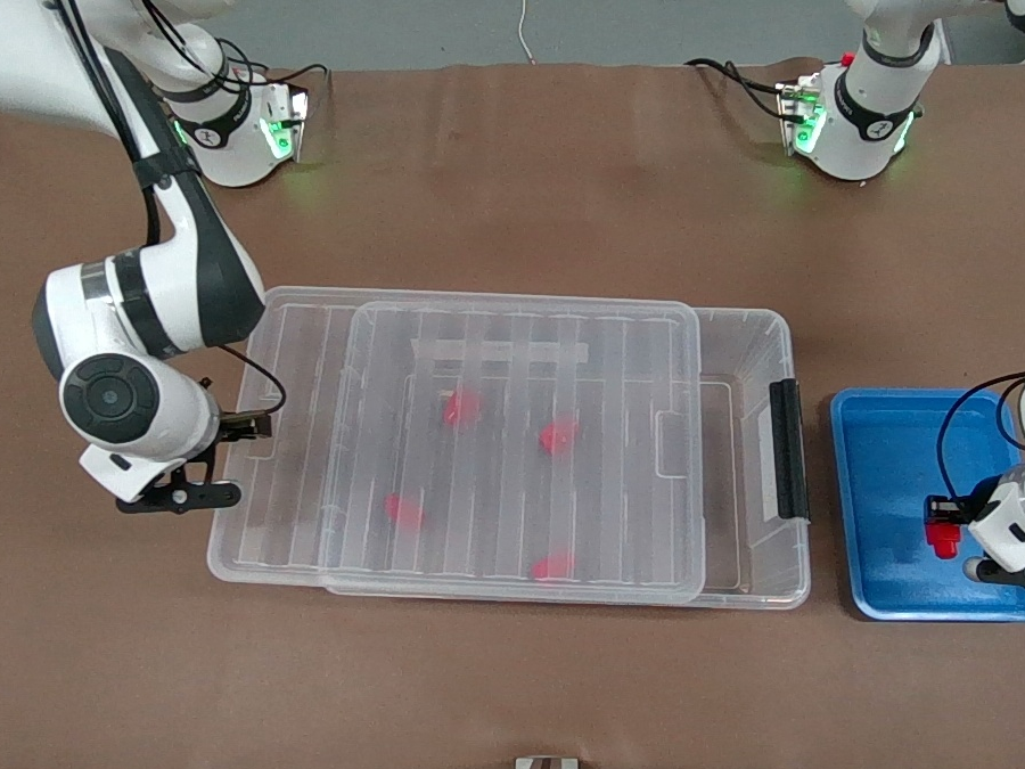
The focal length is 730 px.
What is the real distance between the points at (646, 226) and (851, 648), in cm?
73.4
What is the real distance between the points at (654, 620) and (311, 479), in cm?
50.7
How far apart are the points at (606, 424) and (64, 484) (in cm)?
83.7
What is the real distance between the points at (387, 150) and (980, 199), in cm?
104.3
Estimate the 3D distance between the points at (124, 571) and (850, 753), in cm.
104.6
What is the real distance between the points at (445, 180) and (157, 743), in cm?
96.9
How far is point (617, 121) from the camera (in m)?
1.33
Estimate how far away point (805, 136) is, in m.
1.28
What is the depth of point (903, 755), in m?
0.97
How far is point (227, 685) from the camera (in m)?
1.01
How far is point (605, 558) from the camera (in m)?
0.89
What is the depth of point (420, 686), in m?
1.01
